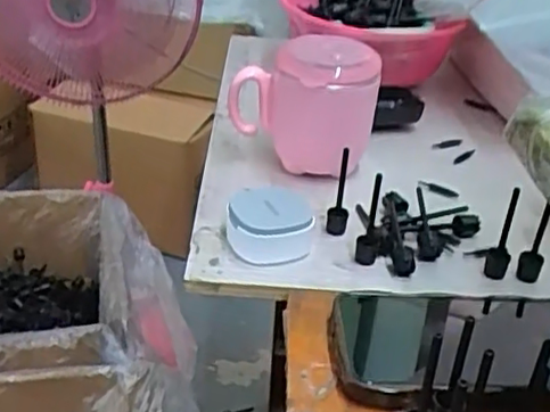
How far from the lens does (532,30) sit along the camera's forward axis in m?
0.433

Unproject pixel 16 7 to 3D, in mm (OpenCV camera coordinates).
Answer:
(-356, -273, 986)

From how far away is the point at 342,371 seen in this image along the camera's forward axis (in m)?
0.375

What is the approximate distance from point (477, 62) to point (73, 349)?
0.524m

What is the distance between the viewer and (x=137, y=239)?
1.079 metres

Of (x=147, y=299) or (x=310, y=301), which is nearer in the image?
(x=310, y=301)

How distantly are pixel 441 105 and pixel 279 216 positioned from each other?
297mm

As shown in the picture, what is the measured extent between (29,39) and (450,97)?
61.2 centimetres

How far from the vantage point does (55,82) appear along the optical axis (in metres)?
1.037

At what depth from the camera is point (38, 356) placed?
0.768 m

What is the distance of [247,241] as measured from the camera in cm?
46.0

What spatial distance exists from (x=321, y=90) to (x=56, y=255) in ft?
2.213

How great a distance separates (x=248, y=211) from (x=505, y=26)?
19.2cm

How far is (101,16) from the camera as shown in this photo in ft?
3.109

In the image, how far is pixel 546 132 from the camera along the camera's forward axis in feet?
1.035

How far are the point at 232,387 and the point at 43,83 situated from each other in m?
0.641

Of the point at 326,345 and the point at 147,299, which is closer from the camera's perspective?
the point at 326,345

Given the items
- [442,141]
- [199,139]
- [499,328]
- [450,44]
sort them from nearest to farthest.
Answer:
[499,328] < [442,141] < [450,44] < [199,139]

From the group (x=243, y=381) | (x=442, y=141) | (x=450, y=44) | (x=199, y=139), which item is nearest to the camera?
(x=442, y=141)

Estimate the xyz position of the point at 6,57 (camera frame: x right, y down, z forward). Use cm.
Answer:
(-37.5, -20.7, 100.0)

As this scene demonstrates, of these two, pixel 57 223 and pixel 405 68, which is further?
pixel 57 223

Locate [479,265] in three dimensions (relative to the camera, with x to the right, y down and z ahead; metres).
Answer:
(0.134, 0.039, 0.476)

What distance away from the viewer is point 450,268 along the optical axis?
18.87 inches
